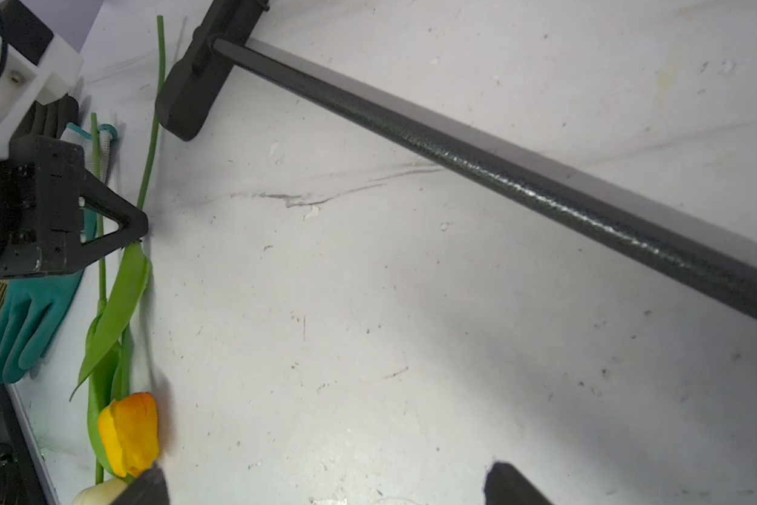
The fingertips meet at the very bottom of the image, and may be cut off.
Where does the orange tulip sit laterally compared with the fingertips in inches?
left 5

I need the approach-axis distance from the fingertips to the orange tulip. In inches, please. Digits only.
5

